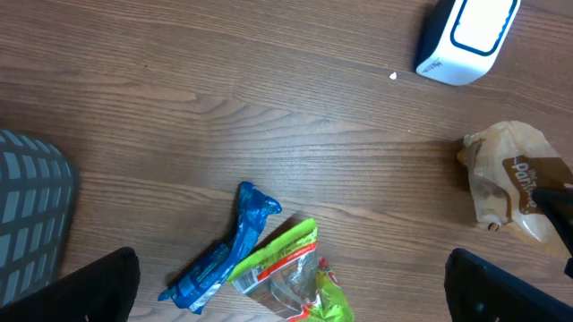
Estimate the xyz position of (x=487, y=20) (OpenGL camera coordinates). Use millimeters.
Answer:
(262, 187, -379)

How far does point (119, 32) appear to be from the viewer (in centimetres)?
37.1

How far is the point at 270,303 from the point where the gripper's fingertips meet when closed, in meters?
0.30

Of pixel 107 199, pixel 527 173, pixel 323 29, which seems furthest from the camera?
pixel 323 29

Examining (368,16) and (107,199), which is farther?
(368,16)

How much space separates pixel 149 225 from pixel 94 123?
0.480 ft

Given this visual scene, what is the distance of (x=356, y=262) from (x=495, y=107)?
0.34 meters

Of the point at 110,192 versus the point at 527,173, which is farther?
the point at 110,192

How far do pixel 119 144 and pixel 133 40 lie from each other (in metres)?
0.14

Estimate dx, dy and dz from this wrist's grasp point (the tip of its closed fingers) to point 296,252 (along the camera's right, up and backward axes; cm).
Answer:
(1.0, -7.5, -25.3)

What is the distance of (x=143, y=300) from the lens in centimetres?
36.7

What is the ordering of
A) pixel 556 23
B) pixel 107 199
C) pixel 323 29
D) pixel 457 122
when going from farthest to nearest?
1. pixel 556 23
2. pixel 457 122
3. pixel 323 29
4. pixel 107 199

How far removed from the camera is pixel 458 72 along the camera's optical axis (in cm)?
41.2

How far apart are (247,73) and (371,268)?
329mm

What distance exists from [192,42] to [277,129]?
16.2 cm

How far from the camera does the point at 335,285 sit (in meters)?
0.35

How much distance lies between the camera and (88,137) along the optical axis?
36.1 cm

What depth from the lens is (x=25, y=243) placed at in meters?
0.25

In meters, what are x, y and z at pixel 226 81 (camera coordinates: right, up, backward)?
(-0.085, 0.109, -0.393)

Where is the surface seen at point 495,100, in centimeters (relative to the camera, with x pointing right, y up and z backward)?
(33.5, 10.0, -46.8)

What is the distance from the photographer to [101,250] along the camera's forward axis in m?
0.36

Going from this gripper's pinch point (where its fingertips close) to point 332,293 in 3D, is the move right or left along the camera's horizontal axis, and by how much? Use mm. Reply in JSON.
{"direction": "right", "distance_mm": 52}

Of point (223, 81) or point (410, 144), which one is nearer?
point (223, 81)

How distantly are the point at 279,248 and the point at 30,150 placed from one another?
0.27 meters

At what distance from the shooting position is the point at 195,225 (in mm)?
381

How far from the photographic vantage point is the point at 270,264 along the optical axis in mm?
356

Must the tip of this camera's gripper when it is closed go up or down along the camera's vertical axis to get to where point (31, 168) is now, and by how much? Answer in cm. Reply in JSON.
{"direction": "up", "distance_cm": 2.8}
